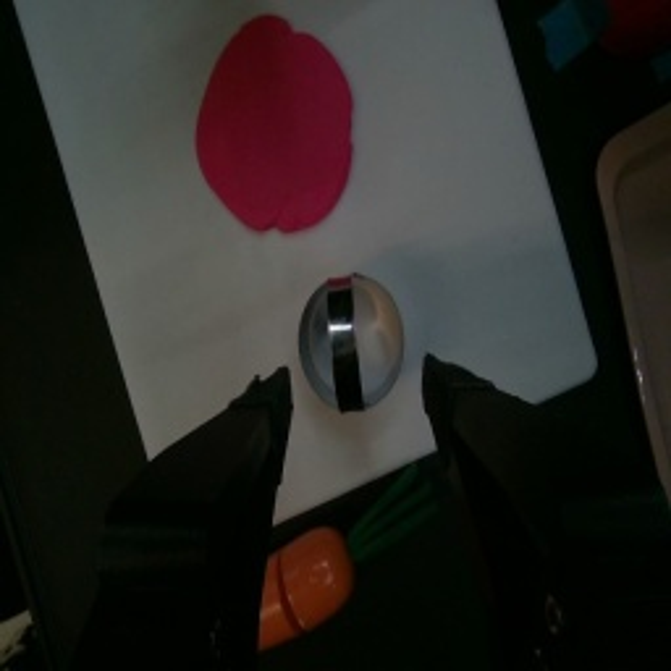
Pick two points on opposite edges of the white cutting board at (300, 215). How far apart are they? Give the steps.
True size ≈ 26.7 cm
Opposite edges: (98, 275), (535, 147)
Size in the image = √((535 - 98)² + (275 - 147)²) = 455 px
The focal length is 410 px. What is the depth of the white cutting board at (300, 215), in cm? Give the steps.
Depth = focal length · true size / size in the image = 410 · 26.7 / 455 = 24.1 cm
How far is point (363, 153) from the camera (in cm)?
23.7
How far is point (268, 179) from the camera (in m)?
0.242
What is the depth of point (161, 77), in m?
0.247
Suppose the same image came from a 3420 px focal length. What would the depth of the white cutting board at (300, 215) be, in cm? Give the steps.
Depth = focal length · true size / size in the image = 3420 · 26.7 / 455 = 200.7 cm
